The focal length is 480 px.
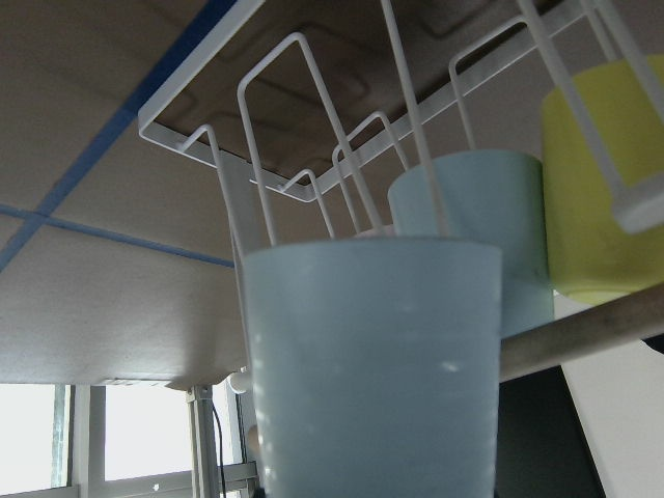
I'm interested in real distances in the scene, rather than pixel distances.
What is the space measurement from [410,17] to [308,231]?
0.210 meters

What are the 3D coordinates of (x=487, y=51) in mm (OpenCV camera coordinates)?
(85, -108, 265)

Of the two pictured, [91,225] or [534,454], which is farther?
[534,454]

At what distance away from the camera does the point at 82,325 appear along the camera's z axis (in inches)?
19.58

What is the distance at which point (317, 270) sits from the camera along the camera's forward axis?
0.328ft

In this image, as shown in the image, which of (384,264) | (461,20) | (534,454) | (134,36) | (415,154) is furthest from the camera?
(534,454)

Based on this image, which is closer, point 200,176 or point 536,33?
point 536,33

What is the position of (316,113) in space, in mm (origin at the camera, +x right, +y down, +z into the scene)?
(-10, -79, 284)

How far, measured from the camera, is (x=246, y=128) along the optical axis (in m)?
0.231

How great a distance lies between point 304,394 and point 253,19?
18.2 centimetres

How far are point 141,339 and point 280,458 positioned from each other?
0.512 meters

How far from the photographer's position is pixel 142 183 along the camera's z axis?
0.310 metres

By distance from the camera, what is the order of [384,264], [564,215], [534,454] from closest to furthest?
[384,264], [564,215], [534,454]

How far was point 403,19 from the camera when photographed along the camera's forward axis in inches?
9.30

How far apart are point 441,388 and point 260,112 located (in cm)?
21.3

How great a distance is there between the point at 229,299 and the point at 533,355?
0.397 metres

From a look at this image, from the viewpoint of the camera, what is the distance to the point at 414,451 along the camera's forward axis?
99 millimetres

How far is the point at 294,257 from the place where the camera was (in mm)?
102

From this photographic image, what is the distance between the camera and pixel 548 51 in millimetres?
139

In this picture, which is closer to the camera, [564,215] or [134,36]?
[564,215]

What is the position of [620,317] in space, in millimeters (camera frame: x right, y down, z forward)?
(84, 21, 140)

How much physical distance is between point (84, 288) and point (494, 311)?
406 mm

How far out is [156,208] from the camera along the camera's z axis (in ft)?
1.108
